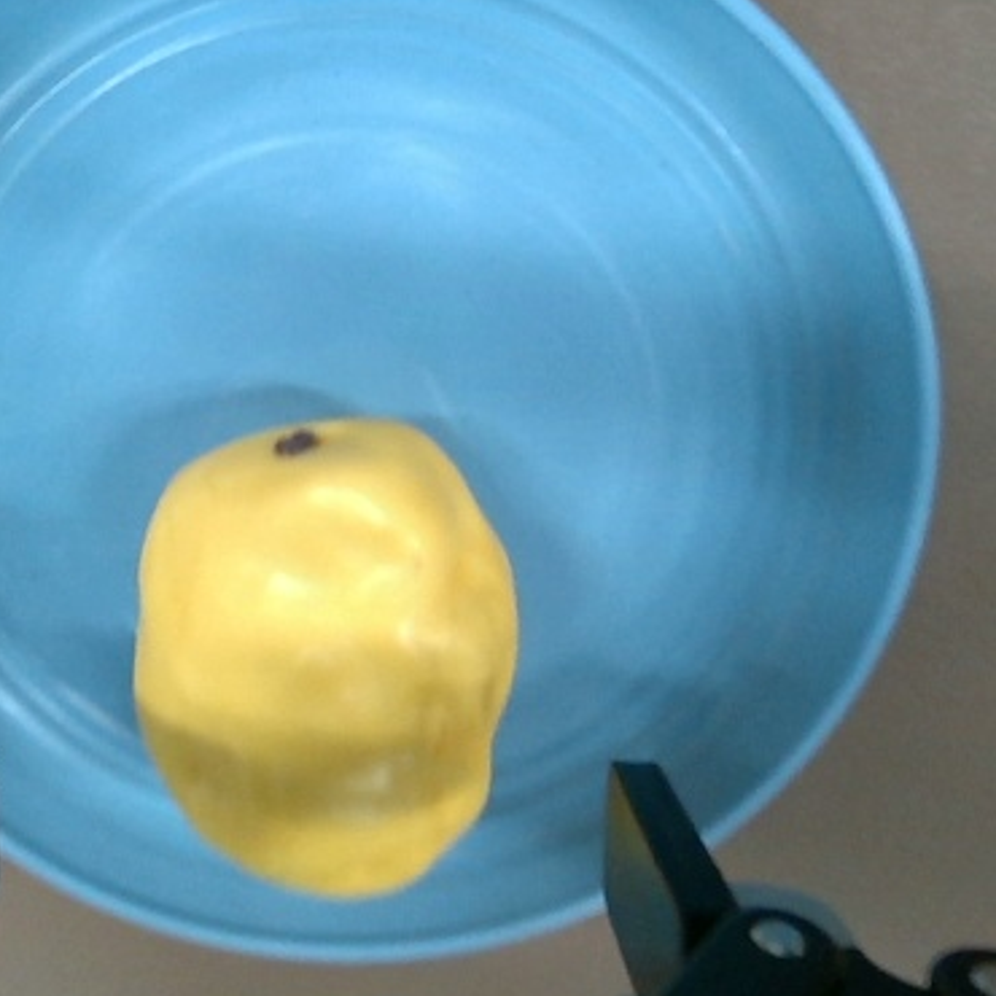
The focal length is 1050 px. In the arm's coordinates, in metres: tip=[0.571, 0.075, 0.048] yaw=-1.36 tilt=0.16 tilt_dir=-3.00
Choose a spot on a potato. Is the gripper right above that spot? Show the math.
Potato: pixel (327, 660)
Going straight down, the gripper lands at: (309, 784)
Offset right in the picture ≈ 0.003 m
Offset up in the picture ≈ 0.024 m
Picture right, in the arm's axes = (cos(yaw), sin(yaw)) = (cos(-1.36), sin(-1.36)) = (0.209, -0.978)
Picture up, in the arm's axes = (-sin(yaw), cos(yaw)) = (0.978, 0.209)
Move = offset right × picture right + offset up × picture up = 0.003 × (0.209, -0.978) + 0.024 × (0.978, 0.209) = (0.024, 0.002) m
New position = tip + move = (0.571, 0.075) + (0.024, 0.002) = (0.595, 0.077) m
Length of the move = √(0.024² + 0.002²) = 0.024 m
Lined up (within 0.02 m)? 0.024 ≥ 0.02, so no
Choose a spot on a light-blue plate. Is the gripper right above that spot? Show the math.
Light-blue plate: pixel (588, 157)
Going straight down, the gripper lands at: (309, 784)
Offset right in the picture ≈ 0.048 m
Offset up in the picture ≈ 0.094 m
Picture right, in the arm's axes = (cos(yaw), sin(yaw)) = (cos(-1.36), sin(-1.36)) = (0.209, -0.978)
Picture up, in the arm's axes = (-sin(yaw), cos(yaw)) = (0.978, 0.209)
Move = offset right × picture right + offset up × picture up = 0.048 × (0.209, -0.978) + 0.094 × (0.978, 0.209) = (0.102, -0.027) m
New position = tip + move = (0.571, 0.075) + (0.102, -0.027) = (0.673, 0.048) m
Length of the move = √(0.102² + (-0.027)²) = 0.106 m
Lined up (within 0.02 m)? 0.106 ≥ 0.02, so no
